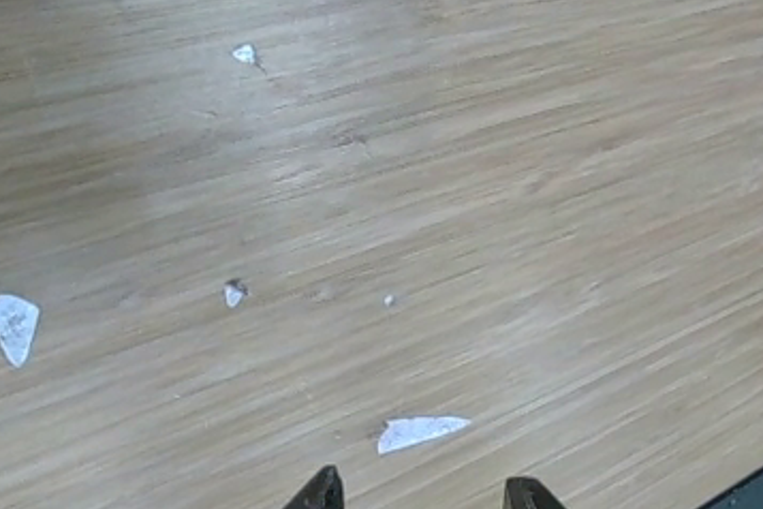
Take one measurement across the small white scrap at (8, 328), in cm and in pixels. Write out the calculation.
Actual span: about 1.2 cm
Edge pixels: (2, 352), (17, 298)
Apparent span = sqrt((17 - 2)^2 + (352 - 298)^2) = 56 px
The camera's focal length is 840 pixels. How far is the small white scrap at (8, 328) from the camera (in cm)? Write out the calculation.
Depth = focal length * actual span / apparent span = 840 * 1.2 / 56 = 18.0 cm
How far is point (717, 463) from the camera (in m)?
0.42
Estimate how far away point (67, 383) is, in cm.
18.0
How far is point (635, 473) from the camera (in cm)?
36.7
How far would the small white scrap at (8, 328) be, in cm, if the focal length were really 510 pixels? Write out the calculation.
Depth = focal length * actual span / apparent span = 510 * 1.2 / 56 = 10.9 cm
